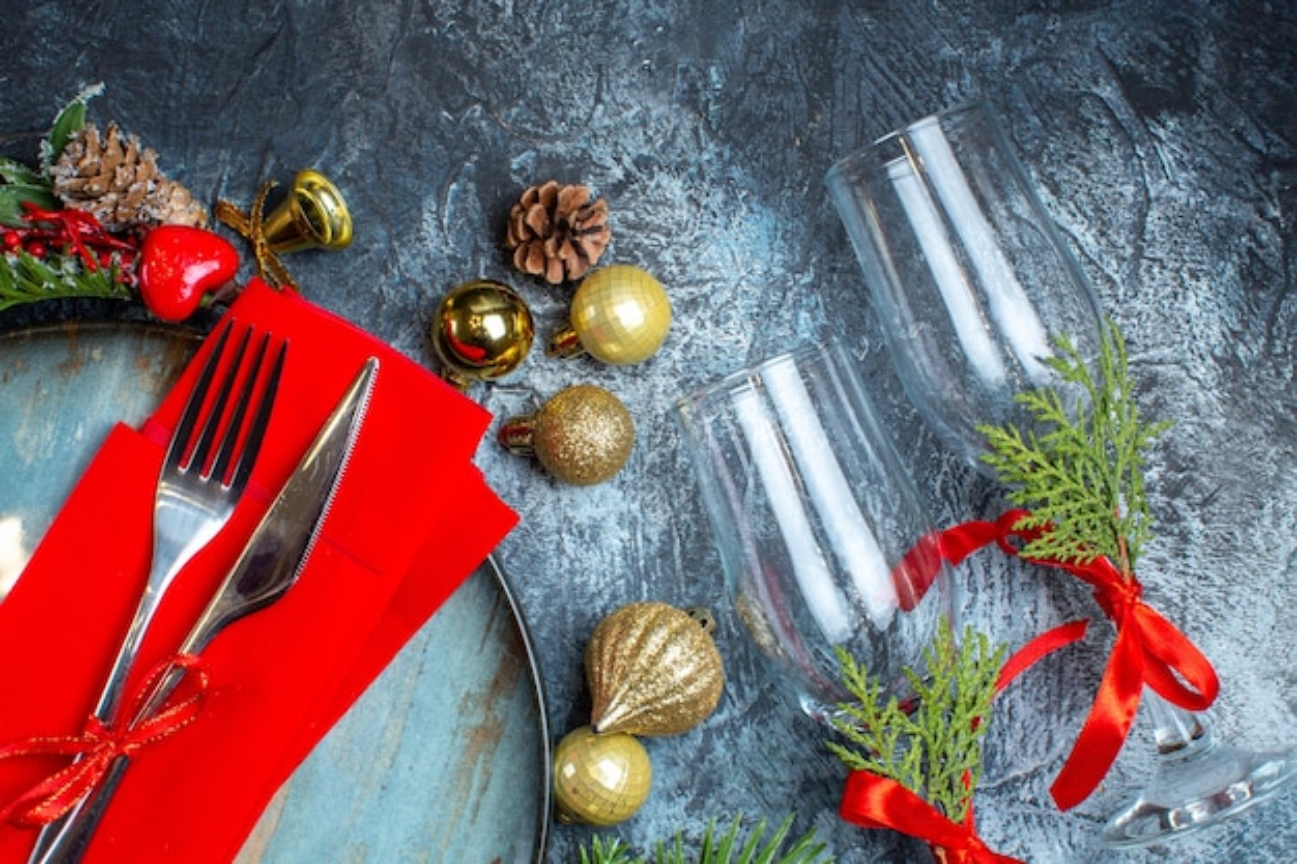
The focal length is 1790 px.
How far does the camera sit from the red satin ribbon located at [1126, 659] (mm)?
Estimated at 568 millimeters.
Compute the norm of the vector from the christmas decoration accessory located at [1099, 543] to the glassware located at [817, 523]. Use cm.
Looks like 10.1 centimeters.
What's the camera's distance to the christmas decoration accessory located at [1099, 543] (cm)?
Approximately 56.6 centimeters.
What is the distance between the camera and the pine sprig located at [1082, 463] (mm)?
553 millimeters or so.
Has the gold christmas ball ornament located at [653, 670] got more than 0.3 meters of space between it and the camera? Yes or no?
Yes.
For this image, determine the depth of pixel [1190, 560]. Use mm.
608 millimeters.
